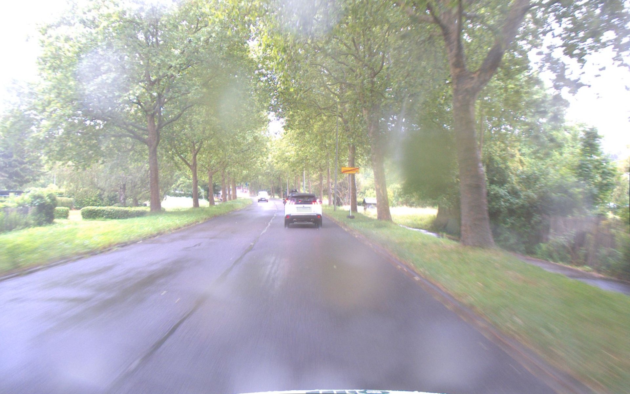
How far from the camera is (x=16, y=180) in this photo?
262 feet

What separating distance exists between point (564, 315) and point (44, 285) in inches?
317

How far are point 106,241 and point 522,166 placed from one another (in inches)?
877

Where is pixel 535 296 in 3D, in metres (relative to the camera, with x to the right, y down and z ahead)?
(2.95, 1.35, 7.27)

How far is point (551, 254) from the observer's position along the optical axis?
74.9 ft

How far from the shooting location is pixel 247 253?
1405 cm

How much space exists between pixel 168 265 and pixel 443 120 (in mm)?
16837

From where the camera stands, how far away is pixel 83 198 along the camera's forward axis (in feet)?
195

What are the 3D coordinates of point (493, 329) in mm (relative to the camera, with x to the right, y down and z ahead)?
(2023, 1504, 6177)

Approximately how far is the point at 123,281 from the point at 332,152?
4261 centimetres

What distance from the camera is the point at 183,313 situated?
22.7ft

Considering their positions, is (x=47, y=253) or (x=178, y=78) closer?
(x=47, y=253)

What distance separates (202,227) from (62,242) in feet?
36.1

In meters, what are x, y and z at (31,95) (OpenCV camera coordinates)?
(-16.02, -5.19, 29.39)

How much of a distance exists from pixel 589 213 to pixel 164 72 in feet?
70.0

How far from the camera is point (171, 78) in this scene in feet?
111

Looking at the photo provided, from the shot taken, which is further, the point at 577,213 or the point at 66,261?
the point at 577,213

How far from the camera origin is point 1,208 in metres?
35.2

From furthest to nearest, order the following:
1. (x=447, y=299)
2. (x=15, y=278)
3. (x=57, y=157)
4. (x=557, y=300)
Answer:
(x=57, y=157) > (x=15, y=278) > (x=447, y=299) > (x=557, y=300)

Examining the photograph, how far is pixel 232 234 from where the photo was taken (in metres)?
20.0

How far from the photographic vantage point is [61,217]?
4806 cm

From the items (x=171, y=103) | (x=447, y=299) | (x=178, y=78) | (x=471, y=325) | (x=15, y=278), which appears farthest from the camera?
(x=171, y=103)

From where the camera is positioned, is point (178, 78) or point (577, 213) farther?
point (178, 78)
